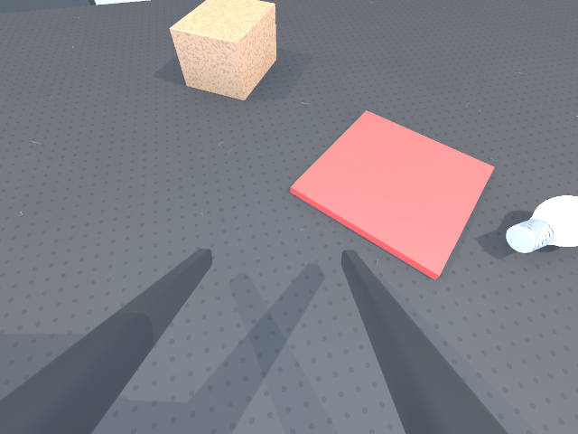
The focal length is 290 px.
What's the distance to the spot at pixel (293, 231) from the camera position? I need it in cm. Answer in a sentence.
Looking through the camera, the spot at pixel (293, 231) is about 19.0 cm away.
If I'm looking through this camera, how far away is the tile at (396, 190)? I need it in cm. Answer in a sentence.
The camera is separated from the tile at (396, 190) by 20.2 cm.
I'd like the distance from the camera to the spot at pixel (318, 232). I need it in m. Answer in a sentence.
The camera sees the spot at pixel (318, 232) at a depth of 0.189 m.
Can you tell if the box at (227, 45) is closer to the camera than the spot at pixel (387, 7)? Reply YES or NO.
YES
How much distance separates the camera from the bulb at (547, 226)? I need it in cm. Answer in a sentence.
The depth of the bulb at (547, 226) is 16.6 cm.
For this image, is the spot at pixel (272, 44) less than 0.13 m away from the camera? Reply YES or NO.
NO
